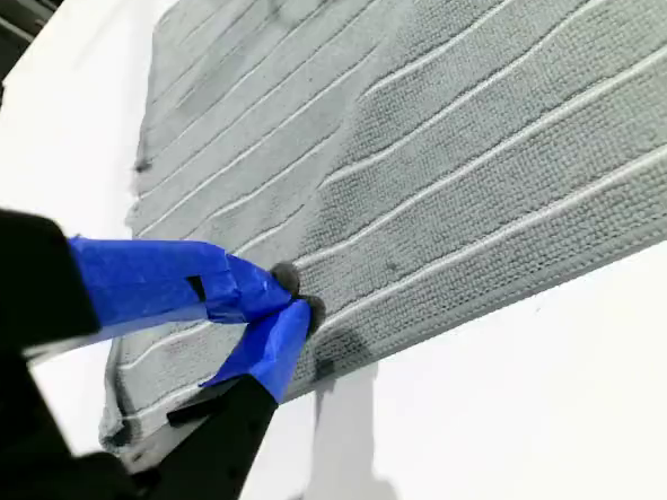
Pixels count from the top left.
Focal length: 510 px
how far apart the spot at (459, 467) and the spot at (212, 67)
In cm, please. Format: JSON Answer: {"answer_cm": 25.5}
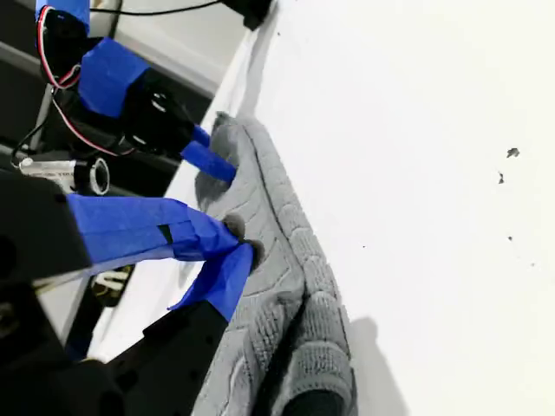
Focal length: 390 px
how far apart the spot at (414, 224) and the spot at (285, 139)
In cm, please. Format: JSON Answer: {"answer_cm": 16.8}
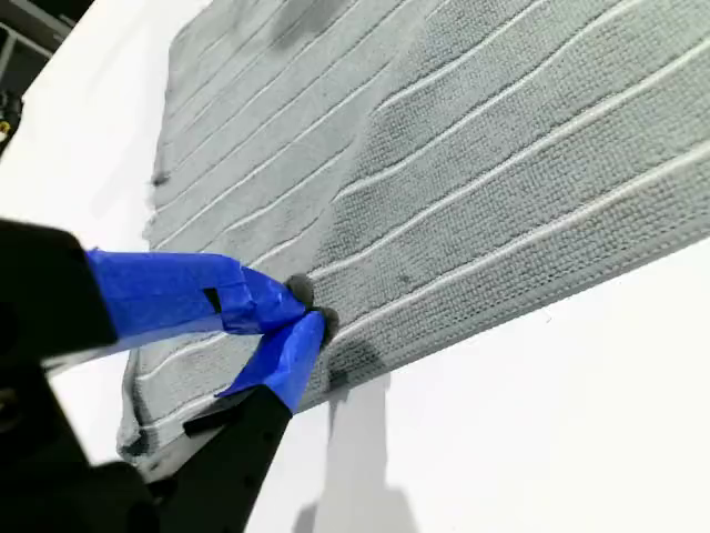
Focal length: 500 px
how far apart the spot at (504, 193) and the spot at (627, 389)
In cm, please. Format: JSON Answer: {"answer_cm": 6.3}
